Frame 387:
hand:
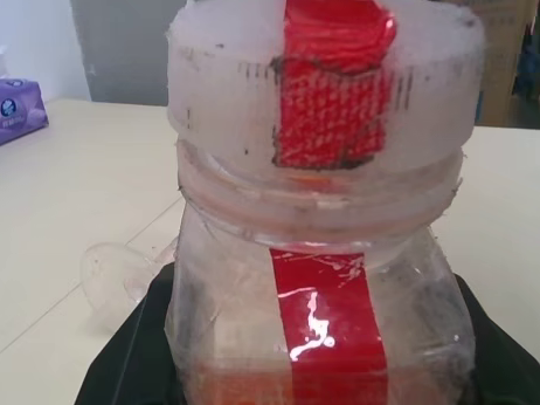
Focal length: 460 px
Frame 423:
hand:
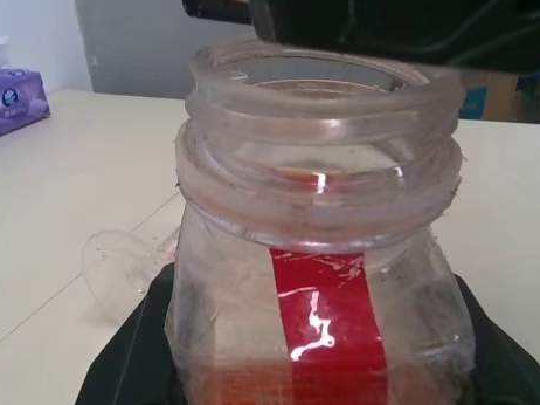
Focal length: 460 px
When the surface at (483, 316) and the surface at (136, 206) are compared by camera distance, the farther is the surface at (136, 206).
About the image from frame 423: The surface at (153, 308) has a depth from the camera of three inches.
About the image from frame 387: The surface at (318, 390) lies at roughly two inches from the camera.
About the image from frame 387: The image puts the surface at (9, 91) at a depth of twenty-three inches.
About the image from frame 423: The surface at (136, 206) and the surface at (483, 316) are fourteen inches apart.
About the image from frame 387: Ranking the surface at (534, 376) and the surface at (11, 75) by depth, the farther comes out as the surface at (11, 75).
